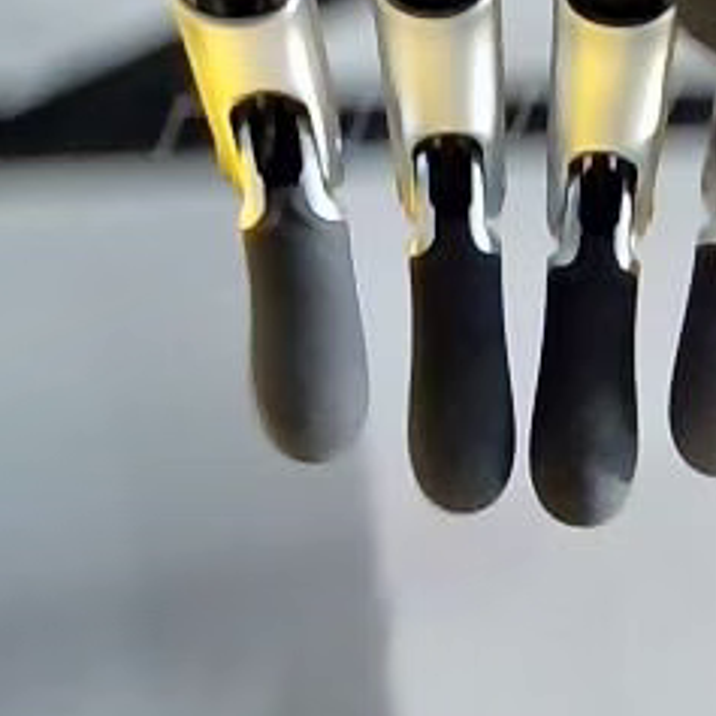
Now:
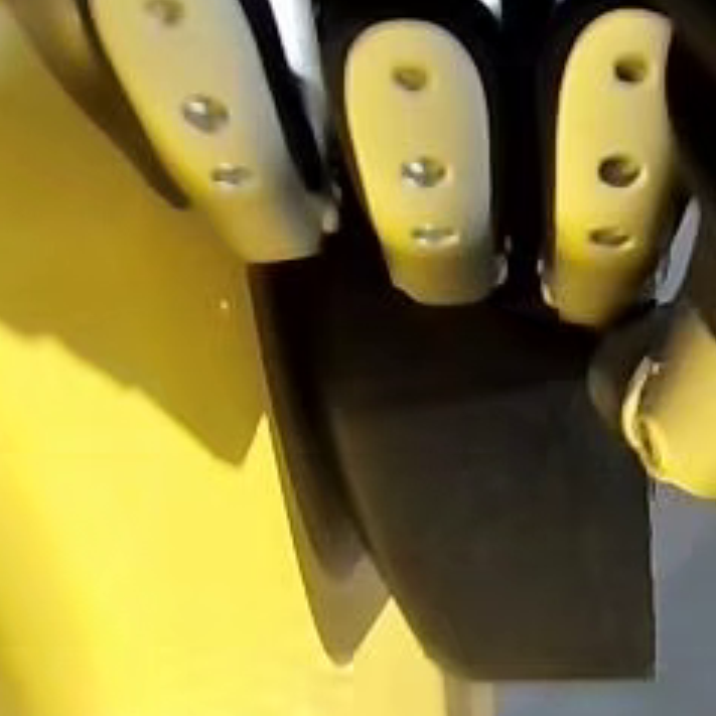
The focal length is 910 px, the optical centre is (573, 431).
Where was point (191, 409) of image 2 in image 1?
out of view
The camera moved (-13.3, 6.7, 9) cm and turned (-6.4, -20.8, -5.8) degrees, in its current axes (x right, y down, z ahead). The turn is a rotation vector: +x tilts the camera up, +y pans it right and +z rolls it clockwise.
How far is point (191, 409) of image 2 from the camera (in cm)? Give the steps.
Same point in image 1: out of view, so can't triangulate
Depth by eye: about 13.4 cm
